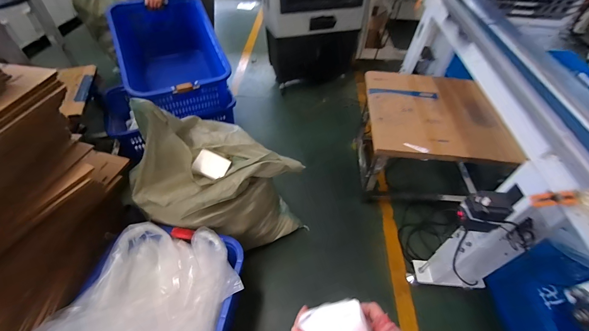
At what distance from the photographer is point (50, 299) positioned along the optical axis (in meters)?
0.890

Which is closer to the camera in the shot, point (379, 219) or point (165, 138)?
point (165, 138)

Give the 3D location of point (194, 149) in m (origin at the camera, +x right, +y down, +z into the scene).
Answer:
(-0.403, -0.065, 1.074)

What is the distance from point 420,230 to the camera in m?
1.495

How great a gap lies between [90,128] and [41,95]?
51.74 inches

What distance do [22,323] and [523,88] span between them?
1.663 m

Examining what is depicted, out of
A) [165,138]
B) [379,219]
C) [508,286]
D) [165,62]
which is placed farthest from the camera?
[165,62]

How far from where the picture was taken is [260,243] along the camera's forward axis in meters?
1.313

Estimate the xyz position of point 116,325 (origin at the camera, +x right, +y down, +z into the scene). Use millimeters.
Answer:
(-484, 436, 724)

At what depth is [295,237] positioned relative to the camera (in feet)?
4.740

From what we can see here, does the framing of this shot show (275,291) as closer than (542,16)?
Yes

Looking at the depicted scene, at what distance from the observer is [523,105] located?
771 millimetres

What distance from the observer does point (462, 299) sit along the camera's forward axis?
1243 millimetres

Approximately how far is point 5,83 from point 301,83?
191.8cm

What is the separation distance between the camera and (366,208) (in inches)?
61.10

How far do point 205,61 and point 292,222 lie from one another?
1.202 m

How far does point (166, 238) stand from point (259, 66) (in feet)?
6.319

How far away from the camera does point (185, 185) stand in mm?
981

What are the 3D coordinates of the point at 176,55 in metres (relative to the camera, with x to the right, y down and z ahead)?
(-0.763, -0.713, 1.726)

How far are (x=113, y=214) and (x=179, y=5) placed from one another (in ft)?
4.130

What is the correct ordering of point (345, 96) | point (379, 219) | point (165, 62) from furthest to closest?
point (345, 96), point (165, 62), point (379, 219)

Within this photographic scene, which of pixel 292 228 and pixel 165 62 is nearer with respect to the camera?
pixel 292 228

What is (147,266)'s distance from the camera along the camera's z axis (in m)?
0.991
